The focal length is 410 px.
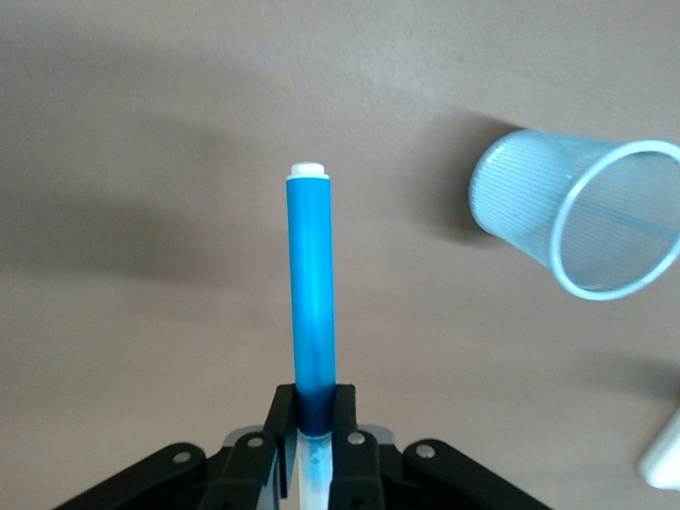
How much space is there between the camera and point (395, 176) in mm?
281

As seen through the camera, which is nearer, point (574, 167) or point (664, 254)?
point (574, 167)

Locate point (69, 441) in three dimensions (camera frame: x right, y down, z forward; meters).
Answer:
(-0.211, 0.143, 0.315)

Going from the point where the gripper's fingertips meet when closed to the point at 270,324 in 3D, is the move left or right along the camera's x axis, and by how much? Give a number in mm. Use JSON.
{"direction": "left", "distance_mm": 43}

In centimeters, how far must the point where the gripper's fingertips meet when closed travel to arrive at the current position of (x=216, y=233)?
15.0

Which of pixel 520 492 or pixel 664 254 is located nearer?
pixel 520 492

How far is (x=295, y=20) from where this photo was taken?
0.230 meters

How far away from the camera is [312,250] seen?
13.8 cm

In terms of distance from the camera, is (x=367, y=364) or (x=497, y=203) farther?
(x=367, y=364)

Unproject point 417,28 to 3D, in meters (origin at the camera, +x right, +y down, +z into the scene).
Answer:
(0.045, -0.137, 0.245)

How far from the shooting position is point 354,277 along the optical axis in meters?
0.307

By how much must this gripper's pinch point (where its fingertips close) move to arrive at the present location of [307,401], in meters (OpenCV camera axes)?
(-0.002, -0.008, -0.017)

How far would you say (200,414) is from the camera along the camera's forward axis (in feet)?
1.082

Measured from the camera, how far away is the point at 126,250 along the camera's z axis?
264 millimetres

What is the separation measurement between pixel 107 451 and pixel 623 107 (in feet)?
1.550

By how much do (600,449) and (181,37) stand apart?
56.9 centimetres

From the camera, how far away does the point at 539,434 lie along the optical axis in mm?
432

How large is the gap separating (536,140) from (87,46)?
0.263 m

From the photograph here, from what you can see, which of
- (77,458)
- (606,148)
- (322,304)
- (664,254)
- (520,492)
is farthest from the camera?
(77,458)

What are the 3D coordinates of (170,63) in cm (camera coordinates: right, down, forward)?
(-9.5, -10.7, 22.6)

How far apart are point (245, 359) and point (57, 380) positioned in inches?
5.21

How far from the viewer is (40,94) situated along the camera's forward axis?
22.0 centimetres

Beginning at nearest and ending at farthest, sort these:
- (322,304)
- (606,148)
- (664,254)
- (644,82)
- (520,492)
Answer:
(520,492) < (322,304) < (606,148) < (664,254) < (644,82)

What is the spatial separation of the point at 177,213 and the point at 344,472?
208 mm

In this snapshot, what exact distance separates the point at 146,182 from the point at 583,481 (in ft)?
1.863

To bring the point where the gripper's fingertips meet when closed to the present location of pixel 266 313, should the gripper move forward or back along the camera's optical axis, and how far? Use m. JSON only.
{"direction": "forward", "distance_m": 0.140}

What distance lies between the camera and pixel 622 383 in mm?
425
